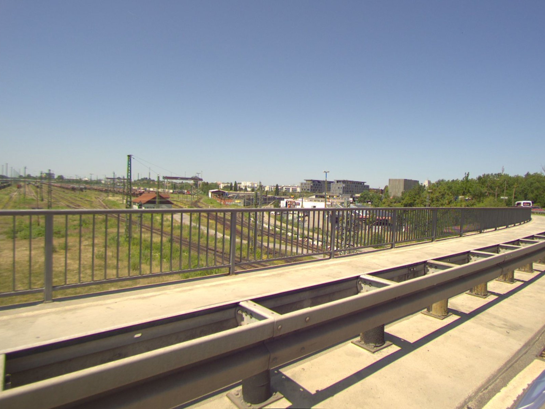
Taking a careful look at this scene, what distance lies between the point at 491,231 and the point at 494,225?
1.23m

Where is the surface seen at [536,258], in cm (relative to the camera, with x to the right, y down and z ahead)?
(494, 97, 613)

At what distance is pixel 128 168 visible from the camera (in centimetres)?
5564

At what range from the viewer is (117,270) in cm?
3828

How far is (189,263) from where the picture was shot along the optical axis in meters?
39.3

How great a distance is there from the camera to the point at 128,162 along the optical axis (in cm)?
5554

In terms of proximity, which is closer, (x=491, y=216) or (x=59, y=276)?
(x=491, y=216)

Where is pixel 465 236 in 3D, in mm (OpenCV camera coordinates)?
(6487, 1042, 11144)

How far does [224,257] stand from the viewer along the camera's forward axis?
49.8 m

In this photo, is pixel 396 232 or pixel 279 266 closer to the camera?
pixel 396 232

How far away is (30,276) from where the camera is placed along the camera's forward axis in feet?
117

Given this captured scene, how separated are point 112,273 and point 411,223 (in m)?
35.9

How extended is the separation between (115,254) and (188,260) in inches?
499

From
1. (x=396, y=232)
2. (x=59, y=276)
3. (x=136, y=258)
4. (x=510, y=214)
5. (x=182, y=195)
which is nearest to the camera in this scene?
(x=396, y=232)

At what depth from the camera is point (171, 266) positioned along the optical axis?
1522 inches

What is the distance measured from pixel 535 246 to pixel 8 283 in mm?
40311

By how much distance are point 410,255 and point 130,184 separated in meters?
55.3

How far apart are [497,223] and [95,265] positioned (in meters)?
41.2

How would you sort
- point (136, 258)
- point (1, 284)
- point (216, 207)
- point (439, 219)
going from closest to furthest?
point (216, 207) → point (439, 219) → point (1, 284) → point (136, 258)

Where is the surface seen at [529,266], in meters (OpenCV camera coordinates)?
(5.01, 1.17, 6.42)

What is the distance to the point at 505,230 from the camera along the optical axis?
14.0m

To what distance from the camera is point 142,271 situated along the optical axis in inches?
1507

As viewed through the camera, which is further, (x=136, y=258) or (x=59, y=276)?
(x=136, y=258)
